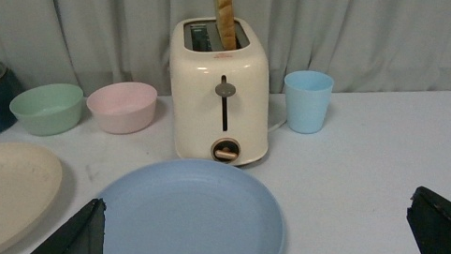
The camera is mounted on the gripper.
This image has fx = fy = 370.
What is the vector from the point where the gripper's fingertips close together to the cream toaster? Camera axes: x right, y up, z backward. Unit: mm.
[3, 59, -345]

